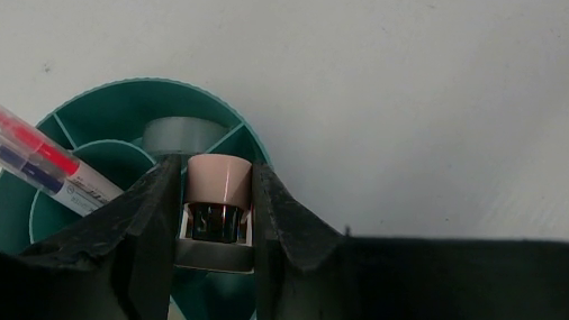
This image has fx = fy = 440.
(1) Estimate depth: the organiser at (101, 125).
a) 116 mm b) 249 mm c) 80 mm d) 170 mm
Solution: b)
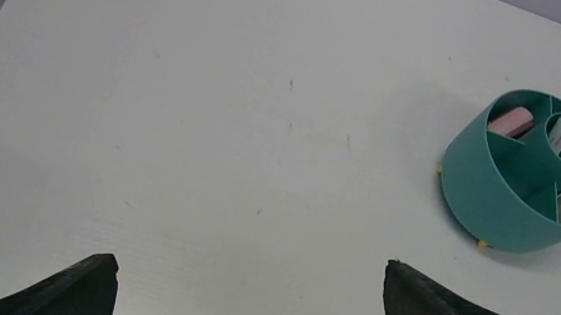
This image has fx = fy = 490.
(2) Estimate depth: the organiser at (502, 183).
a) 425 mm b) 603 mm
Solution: a)
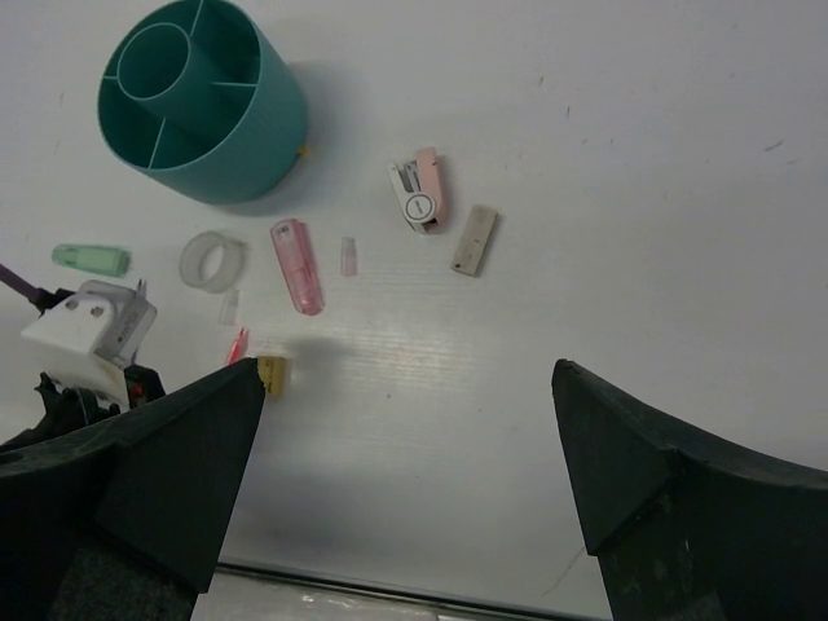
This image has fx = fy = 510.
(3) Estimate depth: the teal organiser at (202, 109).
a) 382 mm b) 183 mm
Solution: a)
